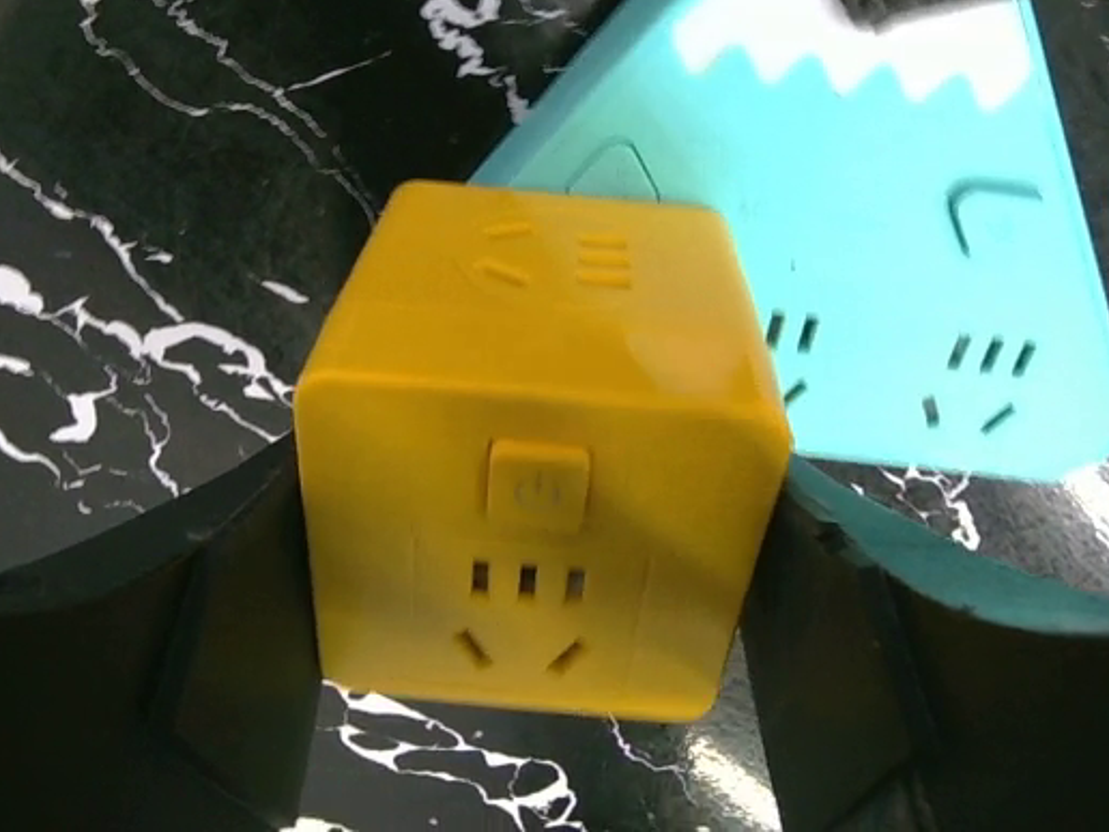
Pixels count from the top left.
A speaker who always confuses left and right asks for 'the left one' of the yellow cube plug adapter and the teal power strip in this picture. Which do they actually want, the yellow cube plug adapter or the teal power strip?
the teal power strip
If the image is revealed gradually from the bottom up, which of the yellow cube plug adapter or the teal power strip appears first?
the yellow cube plug adapter
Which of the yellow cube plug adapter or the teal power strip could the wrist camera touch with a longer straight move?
the teal power strip
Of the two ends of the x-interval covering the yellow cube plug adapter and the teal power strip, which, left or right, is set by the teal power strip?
right
